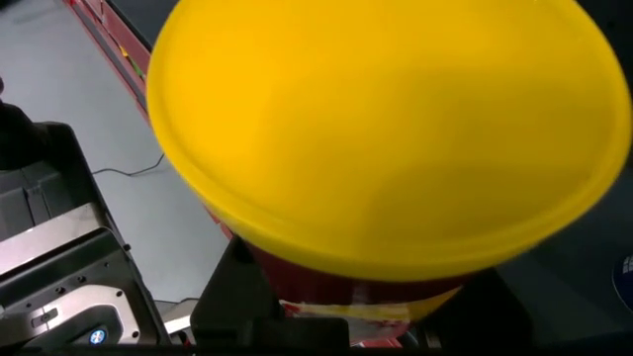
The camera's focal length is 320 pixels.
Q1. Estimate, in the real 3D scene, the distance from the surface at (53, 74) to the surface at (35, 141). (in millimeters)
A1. Around 1696 mm

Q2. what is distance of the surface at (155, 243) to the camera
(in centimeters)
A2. Around 125.1 cm

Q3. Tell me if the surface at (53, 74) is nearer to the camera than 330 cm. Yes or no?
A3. Yes

